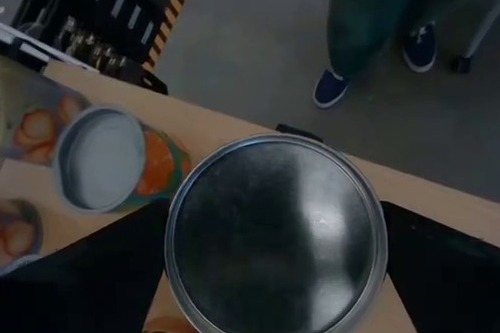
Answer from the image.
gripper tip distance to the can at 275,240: 1.3 cm
